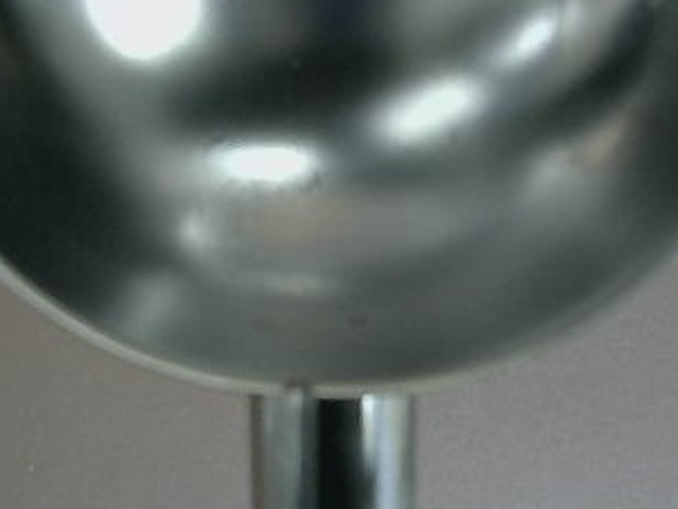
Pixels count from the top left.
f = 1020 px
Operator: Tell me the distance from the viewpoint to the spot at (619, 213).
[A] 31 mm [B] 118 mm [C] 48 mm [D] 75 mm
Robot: [B]
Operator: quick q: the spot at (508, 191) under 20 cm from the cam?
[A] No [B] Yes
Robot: [B]
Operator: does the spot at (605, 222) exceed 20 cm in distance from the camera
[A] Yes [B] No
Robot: [B]
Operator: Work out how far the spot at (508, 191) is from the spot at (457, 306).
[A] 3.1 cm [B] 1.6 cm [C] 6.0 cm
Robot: [B]
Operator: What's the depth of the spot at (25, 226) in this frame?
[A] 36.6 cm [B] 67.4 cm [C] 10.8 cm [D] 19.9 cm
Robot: [C]
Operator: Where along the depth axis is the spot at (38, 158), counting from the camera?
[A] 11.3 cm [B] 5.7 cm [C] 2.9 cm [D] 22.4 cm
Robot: [A]
